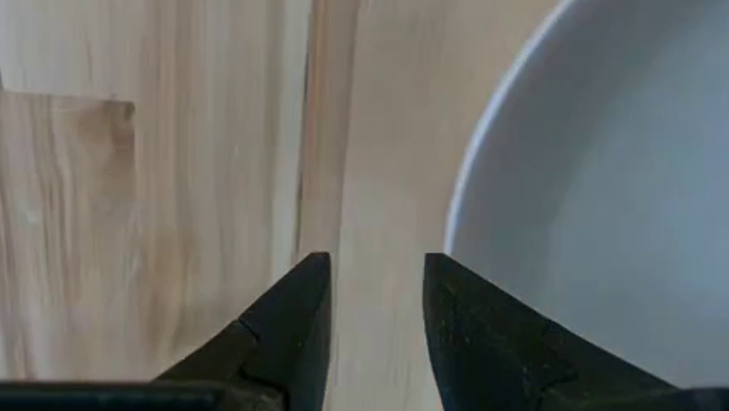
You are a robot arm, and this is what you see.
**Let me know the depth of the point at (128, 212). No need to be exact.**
approx. 0.15 meters

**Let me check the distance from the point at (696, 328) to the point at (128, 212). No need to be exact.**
approx. 0.17 meters

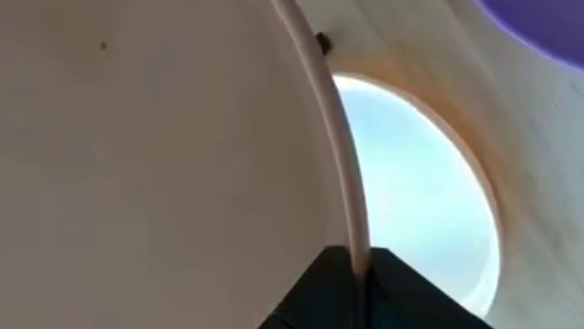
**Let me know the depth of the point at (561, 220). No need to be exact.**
approx. 0.27 meters

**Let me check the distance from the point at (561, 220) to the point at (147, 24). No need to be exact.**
approx. 0.23 meters

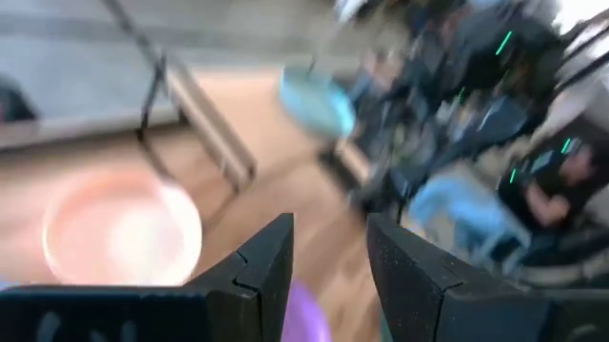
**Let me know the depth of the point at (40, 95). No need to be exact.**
approx. 1.34 meters

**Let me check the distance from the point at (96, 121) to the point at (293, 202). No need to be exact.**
approx. 0.38 meters

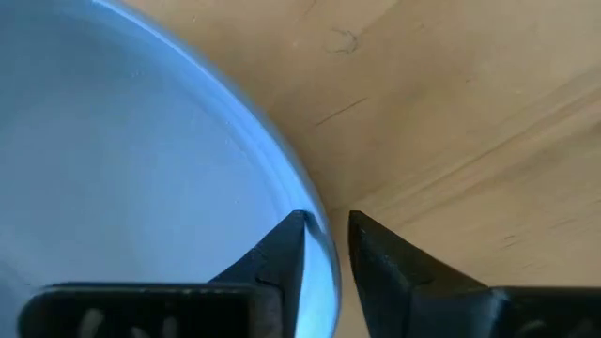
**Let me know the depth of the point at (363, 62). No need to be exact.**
approx. 0.09 meters

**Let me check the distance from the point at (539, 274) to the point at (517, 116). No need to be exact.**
approx. 0.07 meters

